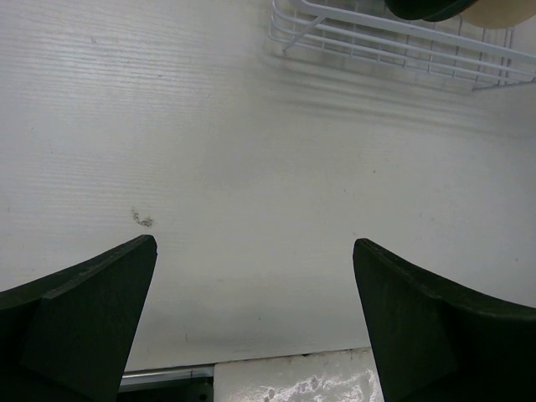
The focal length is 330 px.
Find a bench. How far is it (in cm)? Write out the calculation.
Location: (252, 151)
Edge pixels: (268, 43), (268, 354)
Size in pixels = 354 − 43 = 311 px
Physical size ≈ 30.7 cm
Depth = focal length × physical size ÷ size in pixels = 330 × 30.7 ÷ 311 = 32.6 cm
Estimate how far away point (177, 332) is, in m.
0.309
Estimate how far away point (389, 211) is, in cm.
35.6
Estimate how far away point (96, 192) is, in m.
0.283
